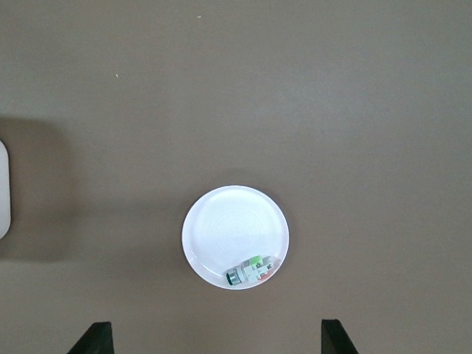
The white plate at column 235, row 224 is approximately 18.4 centimeters in width.
